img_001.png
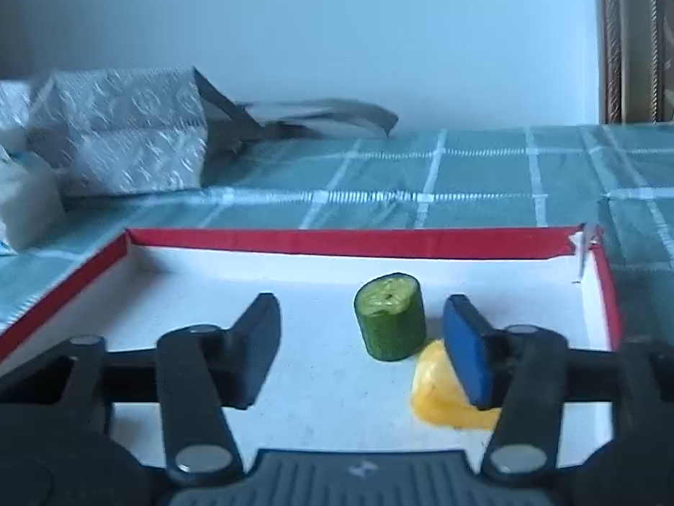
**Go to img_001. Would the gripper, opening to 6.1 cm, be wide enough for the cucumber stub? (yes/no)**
Yes

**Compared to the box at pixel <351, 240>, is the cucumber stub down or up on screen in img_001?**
Down

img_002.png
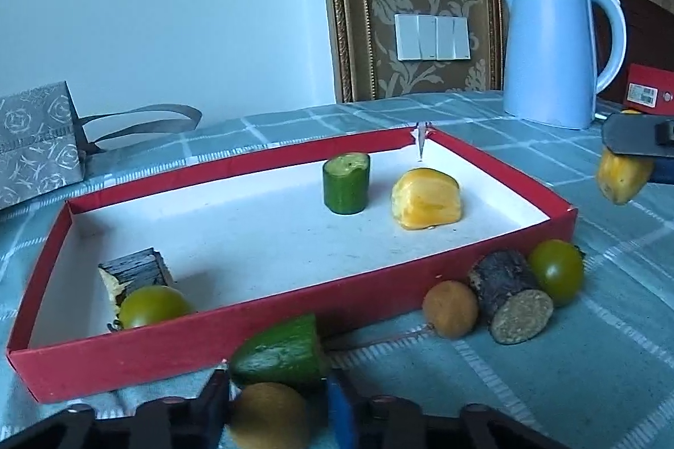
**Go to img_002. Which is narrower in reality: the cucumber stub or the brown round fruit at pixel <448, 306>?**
The brown round fruit

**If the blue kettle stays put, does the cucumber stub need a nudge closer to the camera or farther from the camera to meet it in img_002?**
Farther

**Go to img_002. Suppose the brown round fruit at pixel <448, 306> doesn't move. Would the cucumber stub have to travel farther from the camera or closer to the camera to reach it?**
Closer

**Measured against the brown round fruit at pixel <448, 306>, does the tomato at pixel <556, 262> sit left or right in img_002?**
Right

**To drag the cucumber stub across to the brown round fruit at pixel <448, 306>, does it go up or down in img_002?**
Down

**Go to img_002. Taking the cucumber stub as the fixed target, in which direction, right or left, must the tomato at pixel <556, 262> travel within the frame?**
Left

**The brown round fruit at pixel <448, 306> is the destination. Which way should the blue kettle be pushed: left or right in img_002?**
Left

